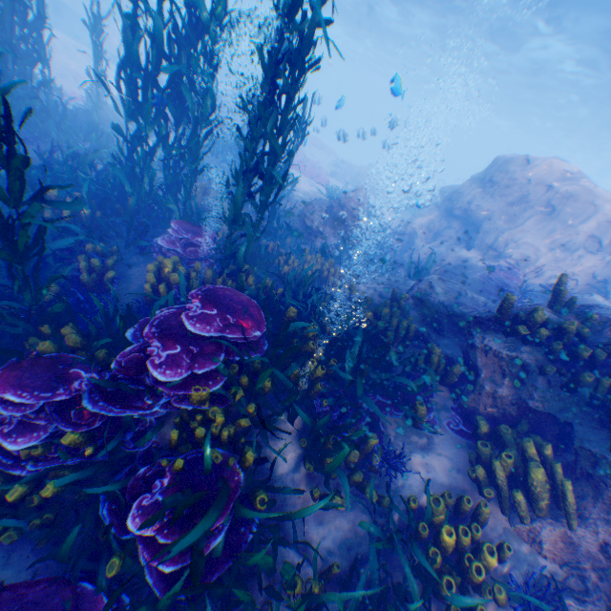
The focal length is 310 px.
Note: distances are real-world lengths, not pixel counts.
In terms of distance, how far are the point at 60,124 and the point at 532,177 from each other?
1550cm

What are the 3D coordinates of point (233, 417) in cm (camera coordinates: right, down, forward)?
(-95, 148, 402)

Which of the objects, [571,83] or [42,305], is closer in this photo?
[42,305]

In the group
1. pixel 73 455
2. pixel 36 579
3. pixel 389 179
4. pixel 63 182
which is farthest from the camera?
pixel 389 179

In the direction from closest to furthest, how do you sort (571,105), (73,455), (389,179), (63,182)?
(73,455) → (63,182) → (389,179) → (571,105)

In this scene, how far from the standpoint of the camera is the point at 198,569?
241cm

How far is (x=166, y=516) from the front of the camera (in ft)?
9.31

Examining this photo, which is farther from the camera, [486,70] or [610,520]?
[486,70]

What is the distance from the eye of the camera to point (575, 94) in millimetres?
25938

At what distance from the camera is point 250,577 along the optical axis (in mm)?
3195

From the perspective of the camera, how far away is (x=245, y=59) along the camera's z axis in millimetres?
32250

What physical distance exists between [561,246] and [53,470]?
14391 mm

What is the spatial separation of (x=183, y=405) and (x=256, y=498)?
1298 mm

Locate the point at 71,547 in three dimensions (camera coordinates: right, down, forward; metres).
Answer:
(-2.04, 2.11, 2.66)

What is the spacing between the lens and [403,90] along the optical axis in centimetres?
5562

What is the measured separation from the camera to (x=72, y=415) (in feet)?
10.6

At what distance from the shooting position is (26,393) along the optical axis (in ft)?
9.53

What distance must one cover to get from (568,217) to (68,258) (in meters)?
14.8

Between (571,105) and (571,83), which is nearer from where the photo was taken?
(571,83)

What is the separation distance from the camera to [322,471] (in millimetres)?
3582

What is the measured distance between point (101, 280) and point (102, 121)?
9.42 meters

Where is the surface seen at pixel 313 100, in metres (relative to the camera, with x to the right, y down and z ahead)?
(0.39, -9.72, 14.50)

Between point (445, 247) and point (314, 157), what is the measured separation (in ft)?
69.7
